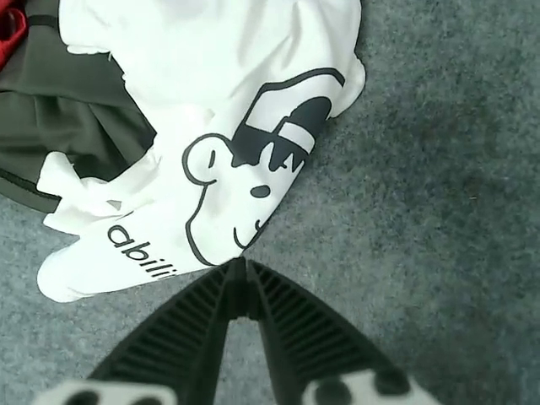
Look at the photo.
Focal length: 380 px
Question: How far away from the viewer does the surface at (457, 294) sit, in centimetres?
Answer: 24.7

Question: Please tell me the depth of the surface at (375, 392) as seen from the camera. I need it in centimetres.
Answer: 7.1

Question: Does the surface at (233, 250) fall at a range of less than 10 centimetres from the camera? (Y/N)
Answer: N

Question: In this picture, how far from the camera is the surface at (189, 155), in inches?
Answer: 7.2

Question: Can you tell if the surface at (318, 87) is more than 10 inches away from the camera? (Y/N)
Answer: N

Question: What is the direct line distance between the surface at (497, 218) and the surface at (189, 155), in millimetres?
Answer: 196

